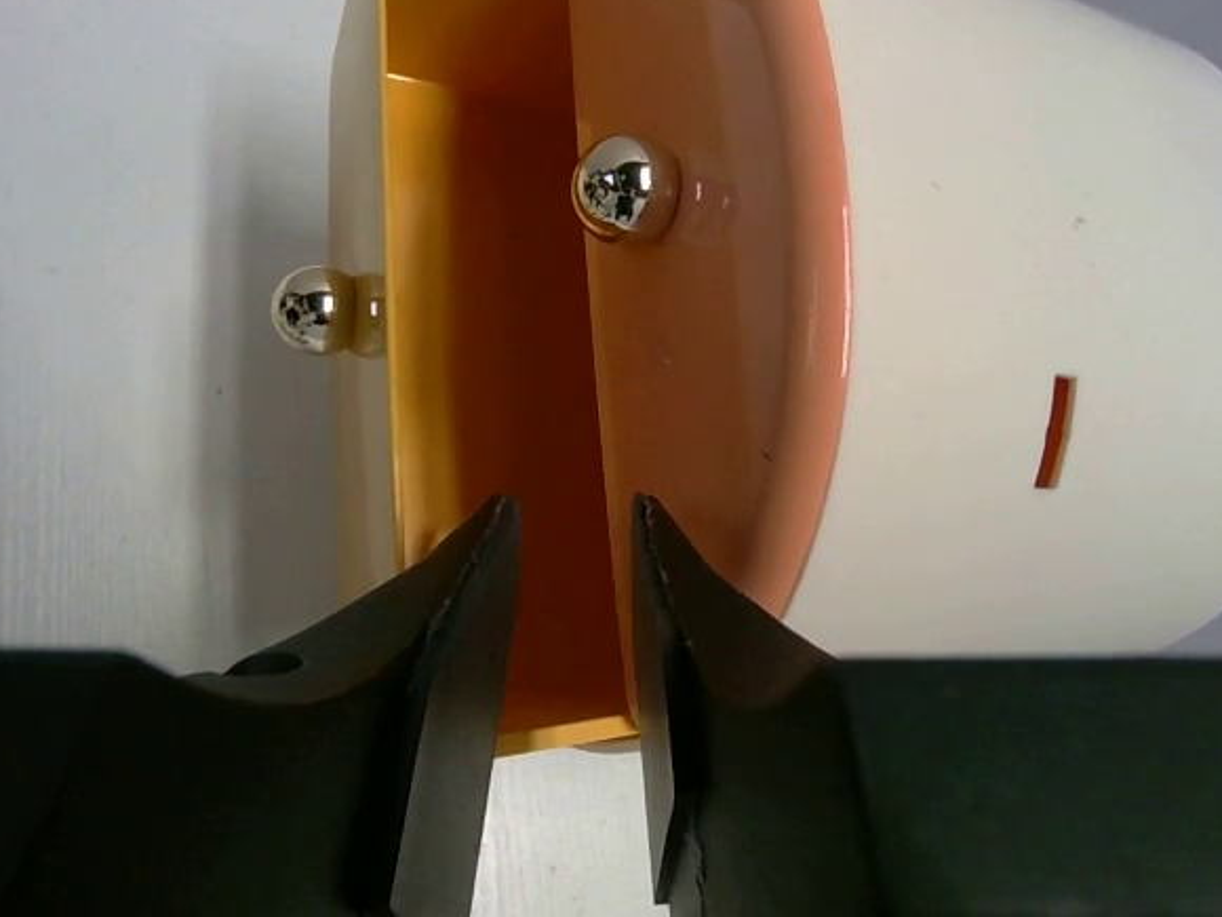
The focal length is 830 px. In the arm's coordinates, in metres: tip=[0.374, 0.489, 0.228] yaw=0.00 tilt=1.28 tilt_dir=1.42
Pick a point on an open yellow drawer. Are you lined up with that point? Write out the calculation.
Open yellow drawer: pixel (470, 327)
Where the gripper would land, going straight down: (363, 628)
Error right in the image ~ 0.002 m
Error up in the image ~ 0.077 m
Image right, in the arm's axes = (cos(yaw), sin(yaw)) = (cos(0.00), sin(0.00)) = (1.000, 0.000)
Image up, in the arm's axes = (-sin(yaw), cos(yaw)) = (0.000, 1.000)
Move = error right * image right + error up * image up = 0.002 * (1.000, 0.000) + 0.077 * (0.000, 1.000) = (0.002, 0.077) m
New position = tip + move = (0.374, 0.489) + (0.002, 0.077) = (0.376, 0.566) m
Distance to move = sqrt(0.002**2 + 0.077**2) = 0.077 m
Lined up (within 0.02 m)? 0.077 >= 0.02, so no
